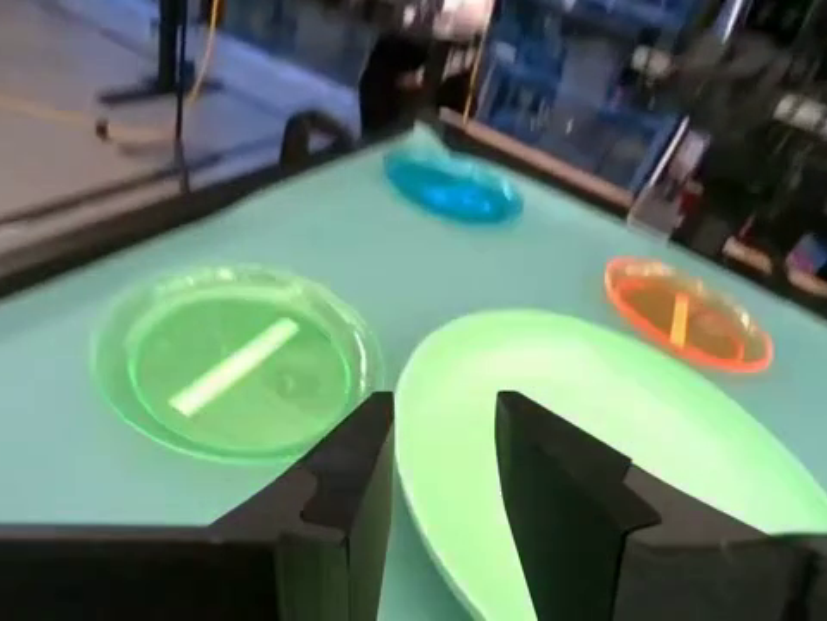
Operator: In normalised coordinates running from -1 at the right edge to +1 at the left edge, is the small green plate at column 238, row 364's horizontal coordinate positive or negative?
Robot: Positive
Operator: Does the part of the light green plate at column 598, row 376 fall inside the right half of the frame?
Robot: Yes
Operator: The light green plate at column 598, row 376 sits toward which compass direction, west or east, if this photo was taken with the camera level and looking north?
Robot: East
